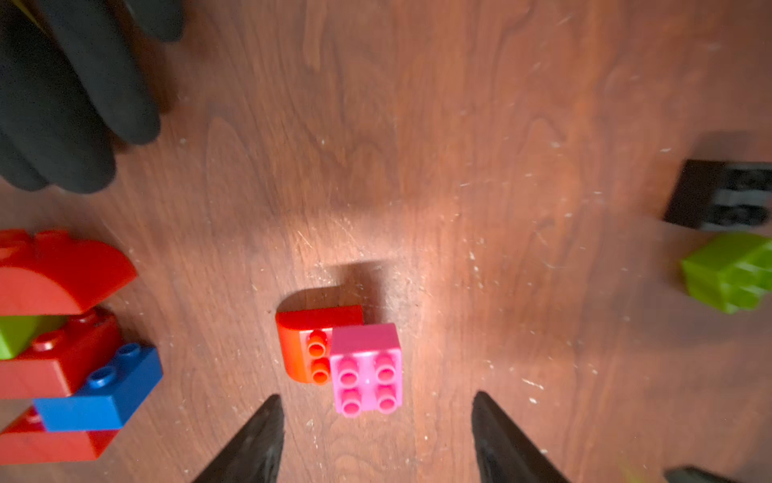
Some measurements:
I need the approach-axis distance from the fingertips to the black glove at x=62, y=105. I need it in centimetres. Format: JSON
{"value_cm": 4.7}
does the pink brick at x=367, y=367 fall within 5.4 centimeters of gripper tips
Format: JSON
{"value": true}
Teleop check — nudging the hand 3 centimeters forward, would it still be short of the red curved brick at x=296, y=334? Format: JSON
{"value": true}
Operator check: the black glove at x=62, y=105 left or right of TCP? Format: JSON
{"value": "left"}
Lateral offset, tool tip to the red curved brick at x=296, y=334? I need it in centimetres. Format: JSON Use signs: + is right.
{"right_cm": -4.3}
